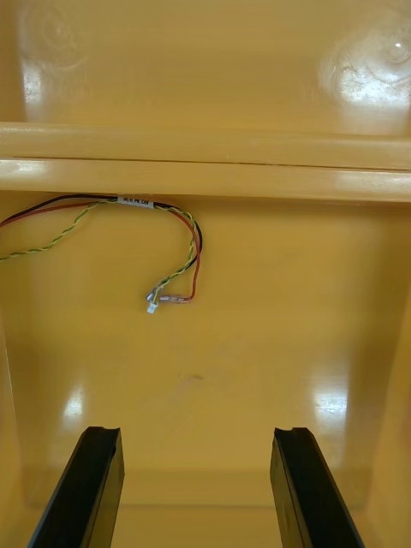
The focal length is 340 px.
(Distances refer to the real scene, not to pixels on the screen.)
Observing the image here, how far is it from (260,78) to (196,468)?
0.300m

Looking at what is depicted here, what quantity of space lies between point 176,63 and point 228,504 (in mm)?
348

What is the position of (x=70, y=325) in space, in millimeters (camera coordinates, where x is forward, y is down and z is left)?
(248, 38, 94)

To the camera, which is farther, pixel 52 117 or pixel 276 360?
pixel 276 360

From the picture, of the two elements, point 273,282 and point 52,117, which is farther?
point 273,282

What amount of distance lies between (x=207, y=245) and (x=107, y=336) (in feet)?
0.329

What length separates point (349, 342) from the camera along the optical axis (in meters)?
0.259

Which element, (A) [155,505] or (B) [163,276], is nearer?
(B) [163,276]

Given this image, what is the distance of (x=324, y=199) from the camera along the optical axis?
16.5 centimetres

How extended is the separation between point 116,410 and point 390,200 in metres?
0.239

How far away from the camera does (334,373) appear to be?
10.46 inches

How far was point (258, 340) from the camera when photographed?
0.256 meters

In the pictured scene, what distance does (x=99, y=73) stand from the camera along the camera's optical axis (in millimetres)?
205

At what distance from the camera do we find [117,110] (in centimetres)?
21.0

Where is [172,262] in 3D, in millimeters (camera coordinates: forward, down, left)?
(238, -8, 18)

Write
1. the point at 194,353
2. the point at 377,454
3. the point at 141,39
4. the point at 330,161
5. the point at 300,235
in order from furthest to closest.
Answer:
1. the point at 377,454
2. the point at 194,353
3. the point at 300,235
4. the point at 141,39
5. the point at 330,161

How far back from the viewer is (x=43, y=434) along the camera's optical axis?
0.272 metres

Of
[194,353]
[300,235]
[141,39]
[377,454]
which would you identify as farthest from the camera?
[377,454]

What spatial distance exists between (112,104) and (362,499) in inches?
14.88

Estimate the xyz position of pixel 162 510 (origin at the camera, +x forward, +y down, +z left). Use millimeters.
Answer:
(296, 210, 32)

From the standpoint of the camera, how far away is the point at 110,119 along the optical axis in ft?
0.694

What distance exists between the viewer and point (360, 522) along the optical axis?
295 mm

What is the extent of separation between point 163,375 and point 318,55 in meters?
0.242
